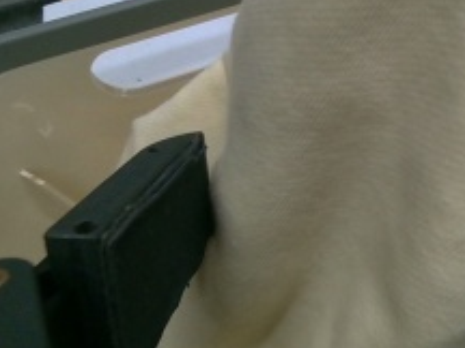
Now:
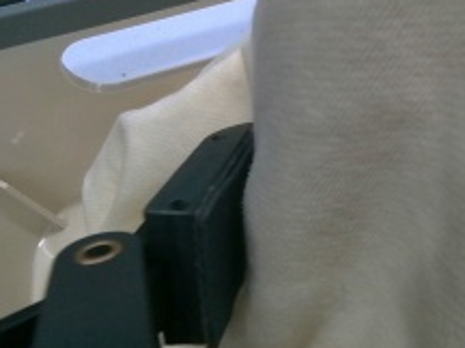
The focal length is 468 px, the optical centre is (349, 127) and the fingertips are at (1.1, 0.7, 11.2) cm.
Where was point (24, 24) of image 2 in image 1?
[52, 40]
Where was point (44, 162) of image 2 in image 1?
[75, 160]
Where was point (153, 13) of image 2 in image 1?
[167, 26]
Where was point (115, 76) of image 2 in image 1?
[133, 81]
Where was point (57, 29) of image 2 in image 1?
[82, 43]
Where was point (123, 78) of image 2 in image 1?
[141, 83]
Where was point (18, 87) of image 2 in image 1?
[53, 93]
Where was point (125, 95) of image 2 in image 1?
[146, 98]
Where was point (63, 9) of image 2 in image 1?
[86, 26]
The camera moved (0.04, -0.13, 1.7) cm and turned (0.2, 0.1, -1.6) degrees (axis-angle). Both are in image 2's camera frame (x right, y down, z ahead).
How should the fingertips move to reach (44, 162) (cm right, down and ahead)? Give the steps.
Match in image 1: (75, 160)
Lens distortion: small
Corrected for the turn = (75, 160) rotated by (-0.2, -0.1, 1.6) degrees = (73, 154)
Disparity in x = 73 - 44 = 29 px
Pixels from centre = 73 - 349 = -276 px
Depth = (focal length * move right - pixels from centre * move ahead) / disparity = (468 * 0.04 - (-276) * 1.7) / 29 = (18.72 - (-469.2)) / 29 = 487.92 / 29 = 16.8 cm
Right of the camera: about -11.1 cm
Down from the camera: about 1.2 cm
From the fingertips = (right, down, depth) - fingertips = (-11.1, 1.2, 16.8) - (1.1, 0.7, 11.2) = (-12.2, 0.5, 5.6) cm
Is that point where the fingertips would close? no
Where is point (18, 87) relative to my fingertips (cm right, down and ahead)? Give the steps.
Match in image 1: (53, 93)
Lens distortion: small
Corrected for the turn = (53, 93) rotated by (-0.2, -0.1, 1.6) degrees = (53, 86)
Disparity in x = 53 - 18 = 35 px
Pixels from centre = 53 - 349 = -296 px
Depth = (focal length * move right - pixels from centre * move ahead) / disparity = (468 * 0.04 - (-296) * 1.7) / 35 = (18.72 - (-503.2)) / 35 = 521.92 / 35 = 14.9 cm
Right of the camera: about -10.7 cm
Down from the camera: about -1.3 cm
From the fingertips = (right, down, depth) - fingertips = (-10.7, -1.3, 14.9) - (1.1, 0.7, 11.2) = (-11.8, -2.0, 3.7) cm
Is that point where the fingertips would close? no
